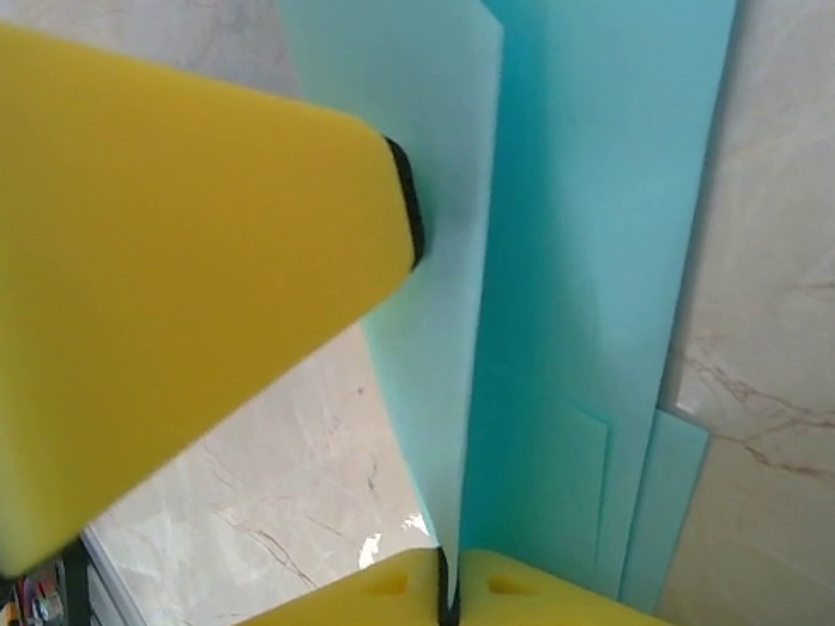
[request] To center the teal paper located at <396, 47> on the gripper's axis, what sideways and vertical motion is required, in metres? Digits only. Use signs: + is right and up.
[reply] -0.008, +0.067
[request] remaining TCP advance to the teal paper located at <396, 47>, in metres? Digits only.
[reply] 0.037
